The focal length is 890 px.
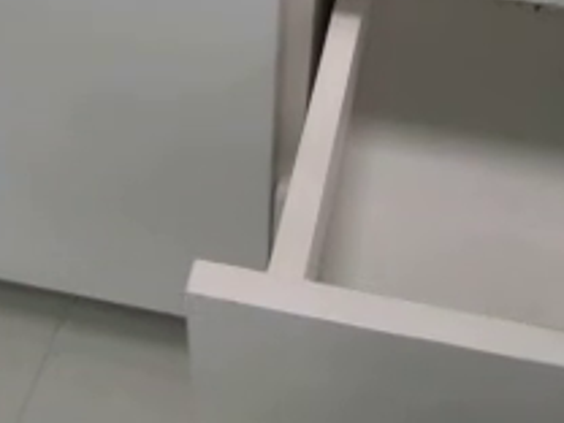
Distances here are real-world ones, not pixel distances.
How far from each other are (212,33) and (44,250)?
32.9cm

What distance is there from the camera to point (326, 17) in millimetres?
578

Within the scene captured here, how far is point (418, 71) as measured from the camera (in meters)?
0.704

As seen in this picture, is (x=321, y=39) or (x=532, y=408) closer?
(x=532, y=408)

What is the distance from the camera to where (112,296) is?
0.843 meters

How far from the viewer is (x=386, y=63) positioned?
2.318 ft

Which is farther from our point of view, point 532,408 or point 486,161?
point 486,161

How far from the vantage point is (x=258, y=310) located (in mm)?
381

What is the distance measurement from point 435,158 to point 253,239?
165 millimetres

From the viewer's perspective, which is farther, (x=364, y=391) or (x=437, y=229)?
(x=437, y=229)

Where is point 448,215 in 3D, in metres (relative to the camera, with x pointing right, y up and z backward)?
(0.116, -0.002, -0.627)

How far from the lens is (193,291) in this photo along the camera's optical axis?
1.249 feet

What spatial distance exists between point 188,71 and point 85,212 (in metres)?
0.205

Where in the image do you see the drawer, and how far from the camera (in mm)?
(334, 142), 501 mm

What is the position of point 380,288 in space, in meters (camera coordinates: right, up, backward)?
(0.064, -0.050, -0.590)

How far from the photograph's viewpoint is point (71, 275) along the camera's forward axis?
82.7 centimetres

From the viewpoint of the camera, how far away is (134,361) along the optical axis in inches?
36.69

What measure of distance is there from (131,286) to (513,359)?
50.3cm
